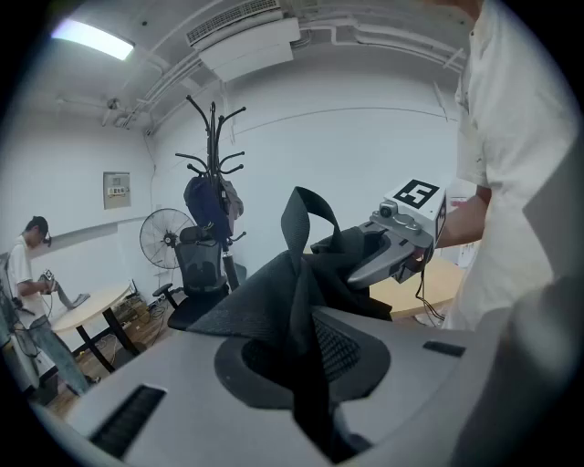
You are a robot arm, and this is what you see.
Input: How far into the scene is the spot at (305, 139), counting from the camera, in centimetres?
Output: About 125.6 cm
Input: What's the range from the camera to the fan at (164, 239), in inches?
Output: About 55.5 in
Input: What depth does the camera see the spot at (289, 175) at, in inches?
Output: About 54.4 in
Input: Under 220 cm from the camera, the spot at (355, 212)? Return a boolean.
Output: True
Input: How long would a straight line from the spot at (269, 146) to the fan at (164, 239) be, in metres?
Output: About 1.755 m
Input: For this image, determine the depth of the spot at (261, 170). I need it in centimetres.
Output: About 141.8 cm
